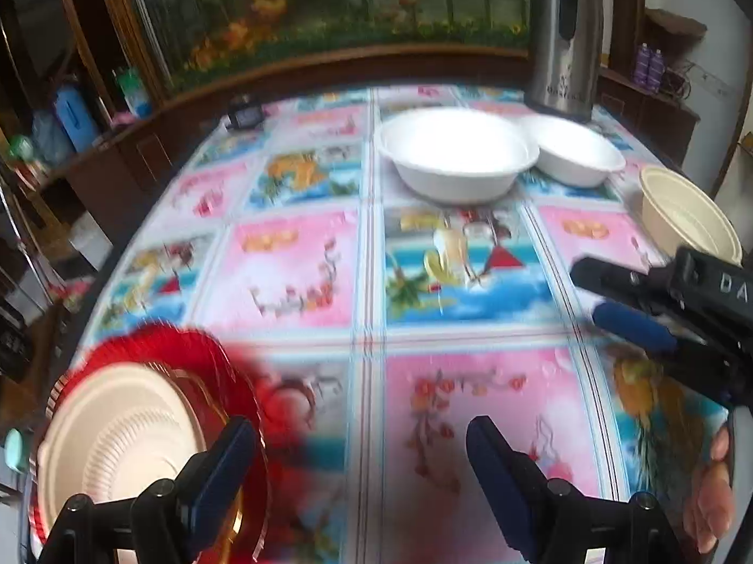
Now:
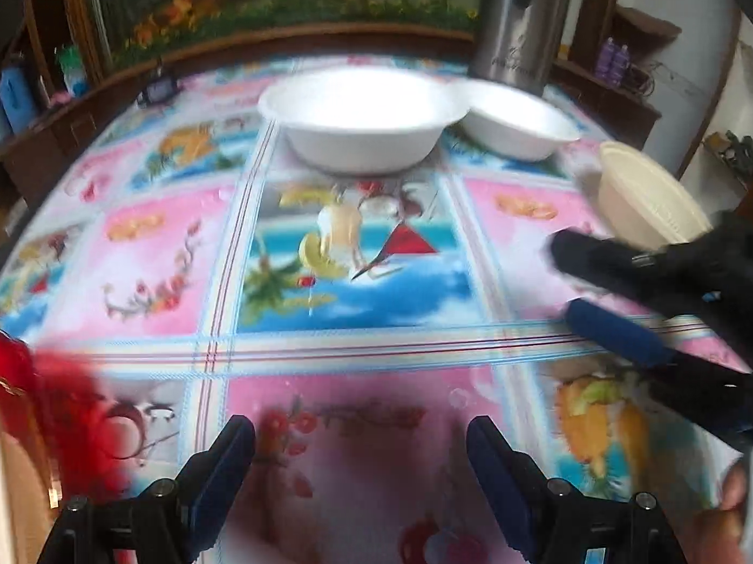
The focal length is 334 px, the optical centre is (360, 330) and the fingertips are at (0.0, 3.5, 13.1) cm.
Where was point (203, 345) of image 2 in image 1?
[359, 335]
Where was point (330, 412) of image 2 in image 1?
[463, 379]
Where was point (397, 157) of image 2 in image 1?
[488, 191]
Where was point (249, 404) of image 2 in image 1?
[404, 376]
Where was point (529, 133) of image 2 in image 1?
[586, 166]
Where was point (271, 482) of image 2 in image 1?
[423, 430]
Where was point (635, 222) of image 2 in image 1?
[670, 236]
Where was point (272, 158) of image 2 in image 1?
[382, 187]
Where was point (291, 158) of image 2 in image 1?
[400, 189]
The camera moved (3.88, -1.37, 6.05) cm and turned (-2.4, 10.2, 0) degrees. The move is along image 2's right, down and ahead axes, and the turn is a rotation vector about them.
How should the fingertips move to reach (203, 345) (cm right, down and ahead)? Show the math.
Same point in image 1: (359, 335)
Lens distortion: too large to triangulate
Depth ≈ 15.0 cm
Right of the camera ≈ -7.7 cm
Down from the camera ≈ 0.7 cm
Offset = (right, down, depth) - fingertips = (-7.7, 0.7, 15.0) - (0.0, 3.5, 13.1) = (-7.7, -2.8, 1.9) cm
Would the fingertips close on that exact spot? no
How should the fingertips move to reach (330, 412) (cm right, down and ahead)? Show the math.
Same point in image 1: (463, 379)
Lens distortion: too large to triangulate
Depth ≈ 13.5 cm
Right of the camera = (x - centre x) * depth / focal length = (330 - 360) * 13.5 / 334 = -1.2 cm
Down from the camera = (y - centre y) * depth / focal length = (412 - 330) * 13.5 / 334 = 3.3 cm
Offset = (right, down, depth) - fingertips = (-1.2, 3.3, 13.5) - (0.0, 3.5, 13.1) = (-1.2, -0.2, 0.4) cm
Would the fingertips close on that exact spot? yes
